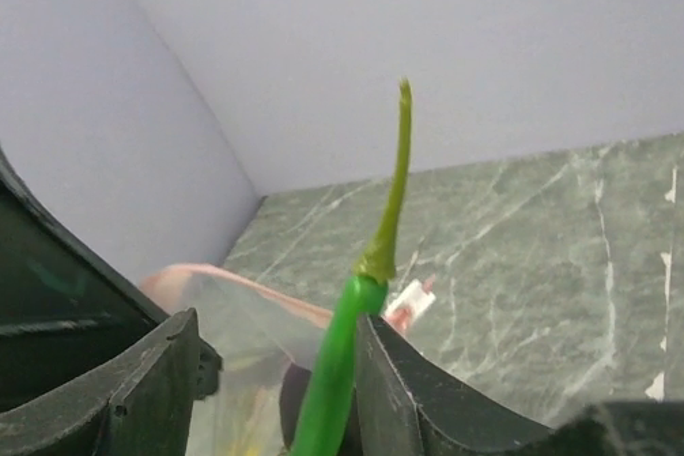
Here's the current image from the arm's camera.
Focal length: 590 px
The distance from the camera to the thin long green vegetable @ column 325, row 411 is 7.0 inches.
The left-right offset of the thin long green vegetable @ column 325, row 411 with respect to the end effector is 0.5 inches right.
